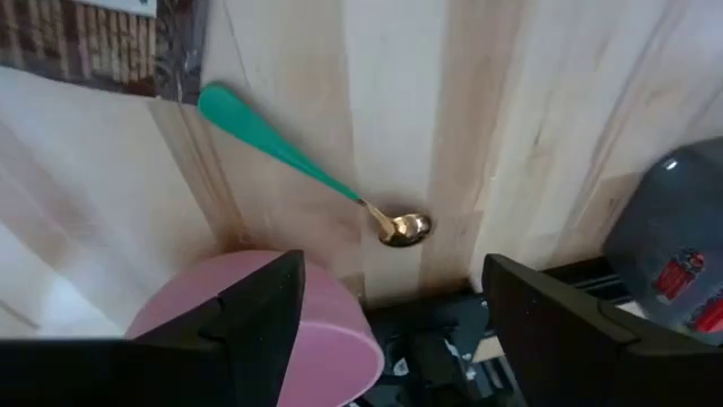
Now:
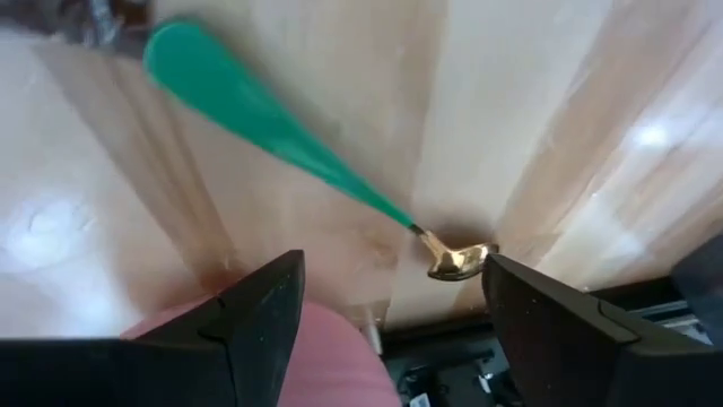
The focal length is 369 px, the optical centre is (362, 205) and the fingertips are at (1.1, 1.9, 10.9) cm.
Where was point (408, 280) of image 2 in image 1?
[373, 252]
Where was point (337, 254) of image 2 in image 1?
[315, 229]
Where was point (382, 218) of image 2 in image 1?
[340, 198]
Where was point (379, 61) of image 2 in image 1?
[317, 97]
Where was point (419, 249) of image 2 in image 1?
[372, 222]
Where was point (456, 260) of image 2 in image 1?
[401, 229]
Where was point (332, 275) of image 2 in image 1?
[314, 247]
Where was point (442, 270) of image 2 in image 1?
[394, 238]
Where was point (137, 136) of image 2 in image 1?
[189, 145]
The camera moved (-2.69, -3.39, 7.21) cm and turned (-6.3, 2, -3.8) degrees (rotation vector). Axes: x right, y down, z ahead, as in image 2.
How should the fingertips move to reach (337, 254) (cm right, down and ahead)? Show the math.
In image 1: (315, 229)
Lens distortion: small
Corrected for the turn = (315, 229) rotated by (6.3, -2, 3.8) degrees = (302, 185)
Shift in y = 185 - 254 = -69 px
Pixels from centre = 185 - 205 = -20 px
Depth = (focal length × move down - pixels from centre × move ahead) / shift = (369 × (-3.39) - (-20) × 7.21) / (-69) = (-1250.91 - (-144.2)) / (-69) = -1106.71 / (-69) = 16.0 cm
Right of the camera = (x - centre x) × depth / focal length = (337 - 362) × 16.0 / 369 = -1.1 cm
Down from the camera = (y - centre y) × depth / focal length = (254 - 205) × 16.0 / 369 = 2.1 cm
Offset = (right, down, depth) - fingertips = (-1.1, 2.1, 16.0) - (1.1, 1.9, 10.9) = (-2.2, 0.2, 5.1) cm
Between the fingers? no
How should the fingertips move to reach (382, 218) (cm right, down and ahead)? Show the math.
In image 1: (340, 198)
Lens distortion: small
Corrected for the turn = (340, 198) rotated by (6.3, -2, 3.8) degrees = (329, 155)
Shift in y = 155 - 218 = -63 px
Pixels from centre = 155 - 205 = -50 px
Depth = (focal length × move down - pixels from centre × move ahead) / shift = (369 × (-3.39) - (-50) × 7.21) / (-63) = (-1250.91 - (-360.5)) / (-63) = -890.41 / (-63) = 14.1 cm
Right of the camera = (x - centre x) × depth / focal length = (382 - 362) × 14.1 / 369 = 0.8 cm
Down from the camera = (y - centre y) × depth / focal length = (218 - 205) × 14.1 / 369 = 0.5 cm
Offset = (right, down, depth) - fingertips = (0.8, 0.5, 14.1) - (1.1, 1.9, 10.9) = (-0.3, -1.4, 3.2) cm
Between the fingers? no
